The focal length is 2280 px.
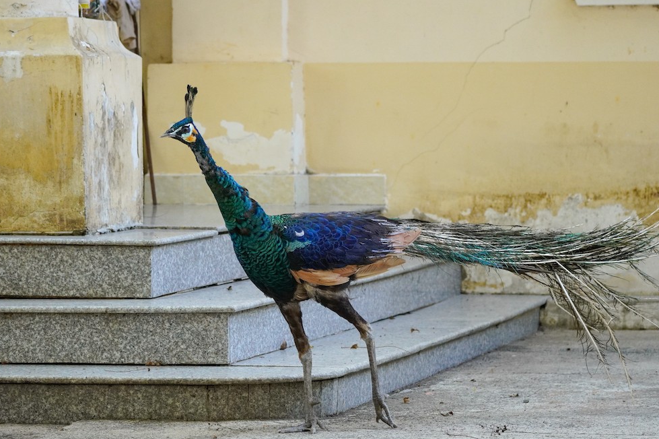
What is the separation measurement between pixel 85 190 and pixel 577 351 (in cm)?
361

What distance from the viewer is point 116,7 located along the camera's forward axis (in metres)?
16.1

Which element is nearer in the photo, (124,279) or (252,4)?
(124,279)

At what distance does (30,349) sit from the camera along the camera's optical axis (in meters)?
11.0

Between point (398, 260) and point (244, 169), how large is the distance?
19.1ft

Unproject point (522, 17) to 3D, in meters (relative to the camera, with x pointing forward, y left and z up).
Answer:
(15.60, -1.32, 1.39)

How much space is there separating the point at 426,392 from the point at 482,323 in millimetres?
1968

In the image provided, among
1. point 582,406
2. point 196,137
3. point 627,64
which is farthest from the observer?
point 627,64

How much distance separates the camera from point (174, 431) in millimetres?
9986

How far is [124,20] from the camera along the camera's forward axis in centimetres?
1626

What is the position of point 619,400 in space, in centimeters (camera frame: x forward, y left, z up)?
(1115, -142, -89)

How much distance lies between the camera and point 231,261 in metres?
12.6

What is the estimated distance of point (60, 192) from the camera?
11991 millimetres

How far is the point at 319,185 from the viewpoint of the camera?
53.0ft

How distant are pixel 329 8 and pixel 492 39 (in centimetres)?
119

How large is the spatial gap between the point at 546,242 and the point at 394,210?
5.49 m

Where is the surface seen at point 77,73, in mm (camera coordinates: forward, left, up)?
(11963, 1320, 768)

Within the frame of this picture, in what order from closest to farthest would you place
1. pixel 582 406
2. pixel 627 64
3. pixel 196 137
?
pixel 196 137 < pixel 582 406 < pixel 627 64

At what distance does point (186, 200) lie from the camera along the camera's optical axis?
16.0 meters

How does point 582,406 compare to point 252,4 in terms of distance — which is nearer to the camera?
point 582,406

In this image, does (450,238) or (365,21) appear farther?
(365,21)

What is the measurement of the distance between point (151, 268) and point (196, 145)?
78.3 inches

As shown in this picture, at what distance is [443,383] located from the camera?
12.2 meters
